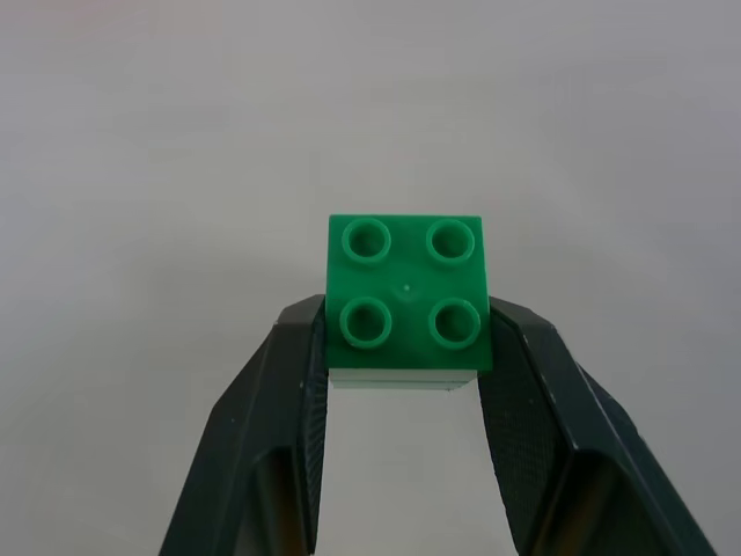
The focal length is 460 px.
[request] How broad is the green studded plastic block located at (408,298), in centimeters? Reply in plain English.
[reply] The physical width of the green studded plastic block located at (408,298) comes out to 3.1 cm.
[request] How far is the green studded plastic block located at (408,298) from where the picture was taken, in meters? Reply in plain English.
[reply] From the viewpoint of this photo, the green studded plastic block located at (408,298) is 0.088 m away.
